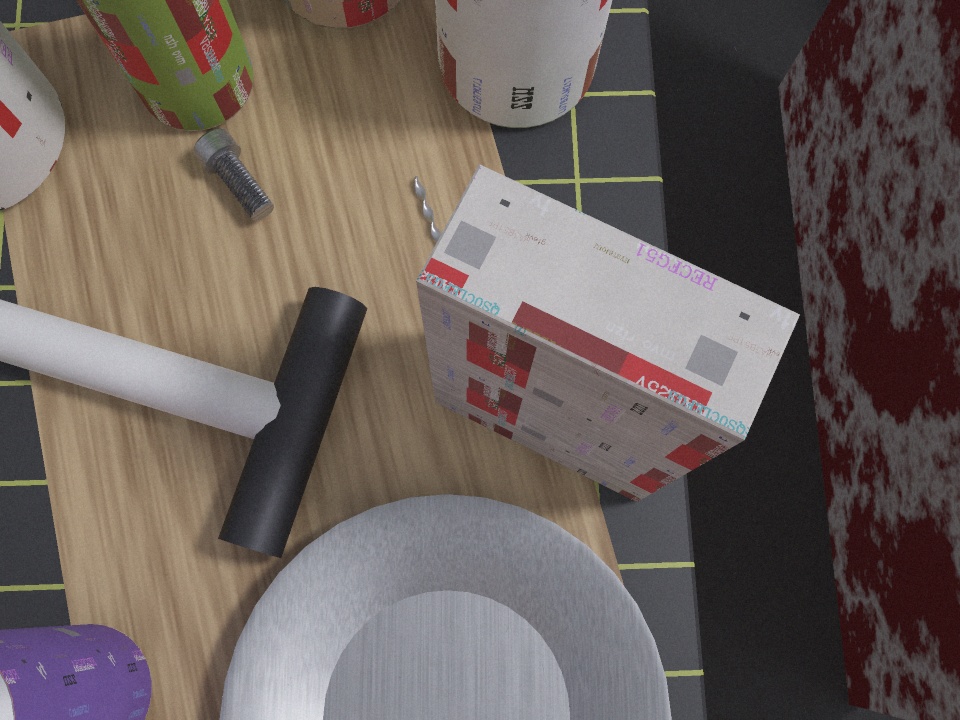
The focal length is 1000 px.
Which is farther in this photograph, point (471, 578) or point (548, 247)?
point (471, 578)

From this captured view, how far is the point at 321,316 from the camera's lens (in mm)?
414

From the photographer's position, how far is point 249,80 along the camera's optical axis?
45.7 cm

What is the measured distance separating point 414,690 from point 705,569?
34.34 inches

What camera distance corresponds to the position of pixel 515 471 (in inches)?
16.80

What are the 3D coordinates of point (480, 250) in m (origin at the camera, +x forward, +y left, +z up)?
(0.270, 0.000, 0.030)

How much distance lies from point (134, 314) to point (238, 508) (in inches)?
4.19

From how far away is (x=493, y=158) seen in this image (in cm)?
46.0

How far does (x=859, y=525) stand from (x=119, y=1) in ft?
3.293

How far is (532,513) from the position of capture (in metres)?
0.405

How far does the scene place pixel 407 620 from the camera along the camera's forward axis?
1.338 ft

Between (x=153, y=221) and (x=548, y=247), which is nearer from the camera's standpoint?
(x=548, y=247)

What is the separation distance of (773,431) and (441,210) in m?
0.900

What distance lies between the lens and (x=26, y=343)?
411 mm

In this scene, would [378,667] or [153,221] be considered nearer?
[378,667]

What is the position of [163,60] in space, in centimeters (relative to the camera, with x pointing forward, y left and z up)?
(39.8, 12.6, 11.9)

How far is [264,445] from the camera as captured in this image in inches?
15.85
